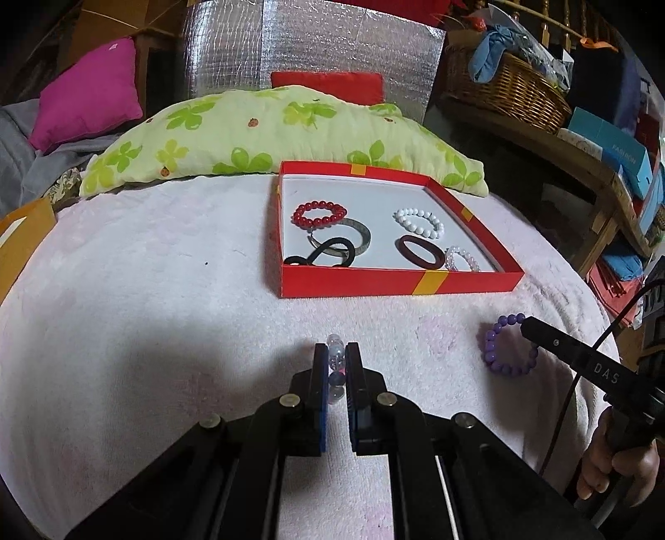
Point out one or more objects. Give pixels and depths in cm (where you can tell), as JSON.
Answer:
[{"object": "black hair tie", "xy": [324, 254]}, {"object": "pale pink bead bracelet", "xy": [462, 258]}, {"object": "shallow red box", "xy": [374, 283], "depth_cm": 19.9}, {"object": "dark red ring-shaped band", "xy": [422, 251]}, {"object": "wicker basket", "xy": [507, 87]}, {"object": "clear bead bracelet", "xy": [336, 362]}]

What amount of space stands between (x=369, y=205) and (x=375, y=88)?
768mm

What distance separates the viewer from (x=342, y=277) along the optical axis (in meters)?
0.189

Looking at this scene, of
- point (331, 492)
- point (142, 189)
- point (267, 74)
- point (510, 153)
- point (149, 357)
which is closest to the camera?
point (331, 492)

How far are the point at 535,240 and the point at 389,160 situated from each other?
0.355 meters

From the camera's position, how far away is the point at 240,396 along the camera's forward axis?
13.6cm

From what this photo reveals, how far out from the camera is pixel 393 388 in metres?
0.154

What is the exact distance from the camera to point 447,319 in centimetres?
20.3

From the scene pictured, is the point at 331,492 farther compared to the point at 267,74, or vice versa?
the point at 267,74

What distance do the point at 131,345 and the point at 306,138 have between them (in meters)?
0.390

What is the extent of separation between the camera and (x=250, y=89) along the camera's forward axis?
71.9cm

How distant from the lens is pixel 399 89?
2.509ft

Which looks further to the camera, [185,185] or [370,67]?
[370,67]

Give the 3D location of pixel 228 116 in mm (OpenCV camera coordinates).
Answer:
(-181, -293, 347)

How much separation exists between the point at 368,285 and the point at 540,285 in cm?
27.8

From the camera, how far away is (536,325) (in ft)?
0.516

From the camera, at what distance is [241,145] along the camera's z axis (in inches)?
13.90

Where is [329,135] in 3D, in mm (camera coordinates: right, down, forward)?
(-5, -258, 387)
